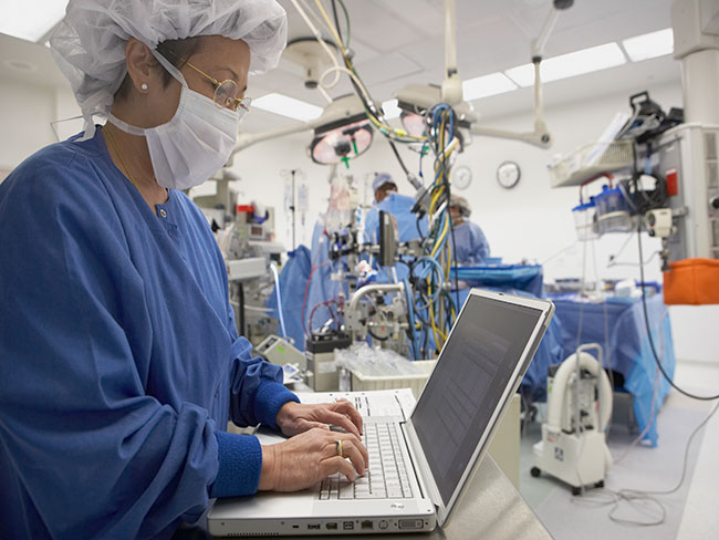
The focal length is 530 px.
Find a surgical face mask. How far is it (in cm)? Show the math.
Pixel: (188, 137)
Opposite edges: (178, 188), (197, 92)
Apparent size = √((197 - 178)² + (188 - 92)²) = 98 px
Actual size ≈ 13.7 cm
Distance = focal length · actual size / apparent size = 530 · 13.7 / 98 = 74.1 cm
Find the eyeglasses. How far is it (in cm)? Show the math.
Pixel: (225, 92)
Opposite edges: (170, 53), (248, 111)
Apparent size = √((248 - 170)² + (111 - 53)²) = 97 px
Actual size ≈ 13.6 cm
Distance = focal length · actual size / apparent size = 530 · 13.6 / 97 = 74.3 cm
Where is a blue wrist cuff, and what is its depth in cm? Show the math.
Pixel: (237, 465)
Opposite edges: (232, 496), (241, 435)
Apparent size = √((241 - 232)² + (496 - 435)²) = 62 px
Actual size ≈ 6.4 cm
Distance = focal length · actual size / apparent size = 530 · 6.4 / 62 = 54.7 cm
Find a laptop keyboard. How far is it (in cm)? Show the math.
Pixel: (378, 470)
Opposite edges: (320, 499), (399, 444)
Apparent size = √((399 - 320)² + (499 - 444)²) = 96 px
Actual size ≈ 11.2 cm
Distance = focal length · actual size / apparent size = 530 · 11.2 / 96 = 61.8 cm
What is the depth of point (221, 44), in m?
0.735
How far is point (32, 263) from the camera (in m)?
0.514
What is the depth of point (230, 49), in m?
0.745
